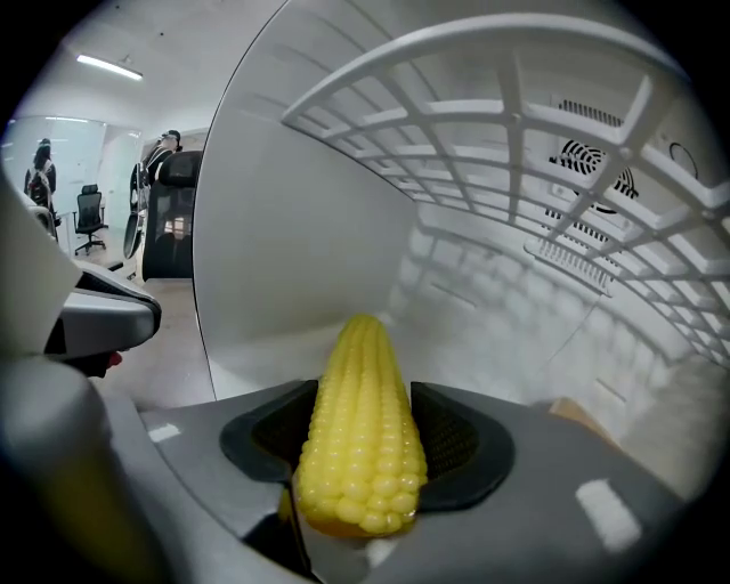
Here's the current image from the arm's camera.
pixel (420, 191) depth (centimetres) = 14.1
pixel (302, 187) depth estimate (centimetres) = 9.6
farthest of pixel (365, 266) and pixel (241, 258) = pixel (365, 266)
